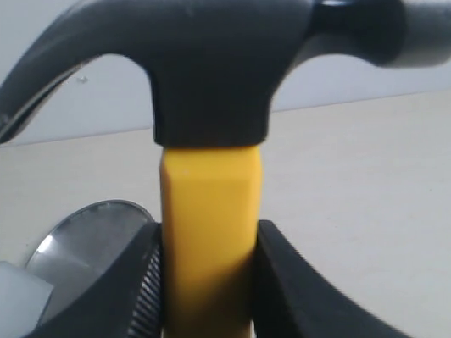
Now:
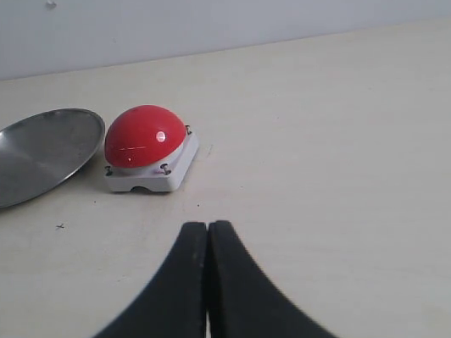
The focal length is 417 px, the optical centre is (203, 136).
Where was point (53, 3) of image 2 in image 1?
[85, 79]
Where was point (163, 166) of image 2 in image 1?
hidden
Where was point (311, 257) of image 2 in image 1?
out of view
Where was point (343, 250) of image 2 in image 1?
out of view
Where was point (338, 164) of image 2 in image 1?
[411, 304]
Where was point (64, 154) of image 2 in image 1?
hidden
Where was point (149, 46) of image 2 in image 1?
hidden
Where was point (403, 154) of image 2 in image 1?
out of view
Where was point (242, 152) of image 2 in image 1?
hidden
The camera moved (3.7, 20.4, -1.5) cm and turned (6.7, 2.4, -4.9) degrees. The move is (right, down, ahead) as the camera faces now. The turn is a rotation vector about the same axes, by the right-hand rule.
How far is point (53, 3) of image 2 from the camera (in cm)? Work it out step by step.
Same point in image 1: (85, 79)
Lens distortion: small
With the camera's turn undone = (85, 79) rotated by (-6.7, -2.4, 4.9) degrees = (71, 117)
Disparity in y = 117 - 3 = 114 px
Pixels from centre = 117 - 136 = -19 px
Depth = (focal length * move down - pixels from centre * move ahead) / disparity = (417 * 20.4 - (-19) * (-1.5)) / 114 = (8506.8 - 28.5) / 114 = 8478.3 / 114 = 74.4 cm
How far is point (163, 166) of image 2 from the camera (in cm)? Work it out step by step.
Same point in image 1: hidden, so can't triangulate
Depth: about 43.1 cm
